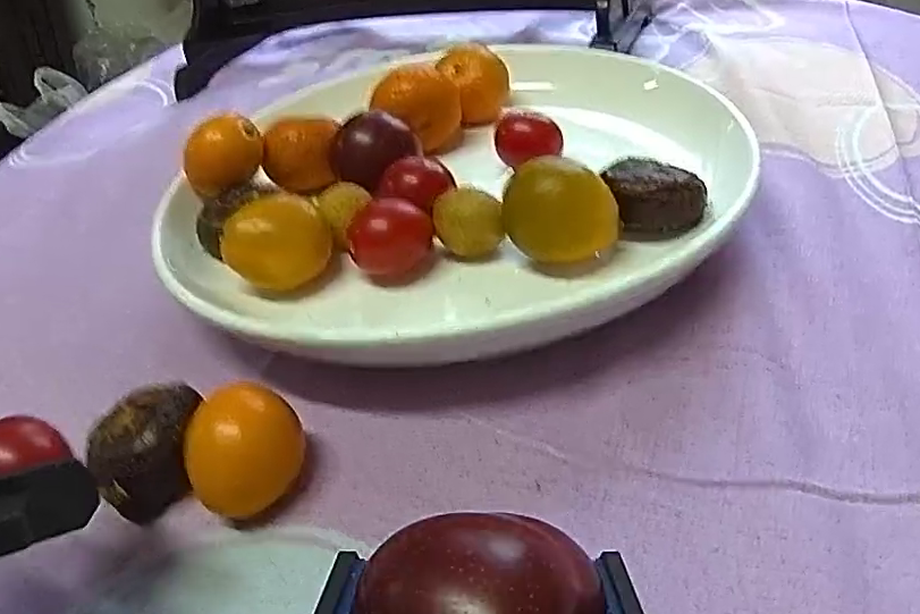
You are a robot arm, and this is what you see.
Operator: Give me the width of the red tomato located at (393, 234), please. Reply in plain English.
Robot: Maybe 3.1 cm.
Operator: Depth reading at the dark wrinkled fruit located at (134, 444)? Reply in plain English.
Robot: Maybe 19.6 cm.
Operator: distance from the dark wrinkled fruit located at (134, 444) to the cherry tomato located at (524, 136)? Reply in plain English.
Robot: About 20.2 cm apart.
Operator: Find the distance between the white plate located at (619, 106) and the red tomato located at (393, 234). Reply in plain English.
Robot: It comes to 15.6 cm.
